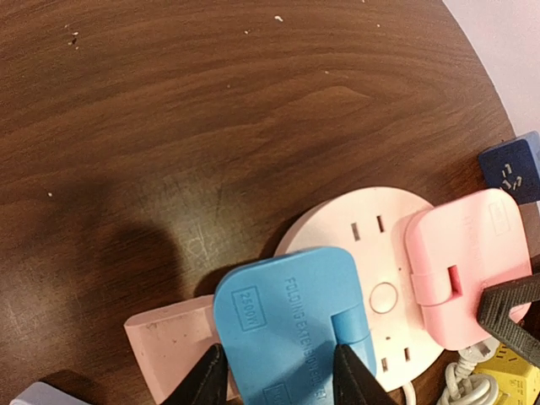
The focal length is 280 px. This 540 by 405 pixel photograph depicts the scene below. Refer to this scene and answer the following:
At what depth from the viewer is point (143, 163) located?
126 mm

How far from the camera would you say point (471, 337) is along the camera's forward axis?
9.7 centimetres

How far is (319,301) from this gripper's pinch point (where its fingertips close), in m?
0.03

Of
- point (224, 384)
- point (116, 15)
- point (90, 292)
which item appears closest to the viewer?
point (224, 384)

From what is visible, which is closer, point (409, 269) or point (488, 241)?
point (488, 241)

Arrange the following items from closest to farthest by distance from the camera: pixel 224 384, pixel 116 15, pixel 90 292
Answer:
pixel 224 384 → pixel 90 292 → pixel 116 15

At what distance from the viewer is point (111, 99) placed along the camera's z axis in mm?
124

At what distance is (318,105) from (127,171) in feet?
0.39

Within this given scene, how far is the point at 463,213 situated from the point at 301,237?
7.1cm

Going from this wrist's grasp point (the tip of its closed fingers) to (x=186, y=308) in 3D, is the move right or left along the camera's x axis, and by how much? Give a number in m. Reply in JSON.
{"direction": "left", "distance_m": 0.037}

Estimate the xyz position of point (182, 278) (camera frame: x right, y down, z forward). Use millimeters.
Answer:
(-44, 31, 125)

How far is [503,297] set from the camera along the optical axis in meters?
0.09

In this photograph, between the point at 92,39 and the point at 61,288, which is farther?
the point at 92,39

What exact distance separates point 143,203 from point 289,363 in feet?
0.31

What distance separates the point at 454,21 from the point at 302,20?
0.982ft

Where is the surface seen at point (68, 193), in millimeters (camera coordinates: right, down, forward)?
(-99, -8, 110)

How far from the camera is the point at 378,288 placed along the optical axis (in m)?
0.12

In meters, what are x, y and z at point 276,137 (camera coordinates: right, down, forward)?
(0.000, -0.041, 0.155)

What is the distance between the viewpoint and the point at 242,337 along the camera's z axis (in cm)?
8.8

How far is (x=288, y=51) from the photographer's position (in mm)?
169

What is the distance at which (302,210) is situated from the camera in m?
0.15

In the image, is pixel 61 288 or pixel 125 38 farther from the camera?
pixel 125 38

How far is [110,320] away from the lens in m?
0.11

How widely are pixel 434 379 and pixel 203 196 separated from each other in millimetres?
214

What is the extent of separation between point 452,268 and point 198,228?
4.59 inches

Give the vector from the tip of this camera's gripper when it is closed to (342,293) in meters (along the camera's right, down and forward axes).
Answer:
(0.022, -0.023, 0.005)

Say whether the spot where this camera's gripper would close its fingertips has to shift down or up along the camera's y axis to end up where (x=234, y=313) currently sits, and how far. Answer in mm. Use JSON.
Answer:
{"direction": "up", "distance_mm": 19}
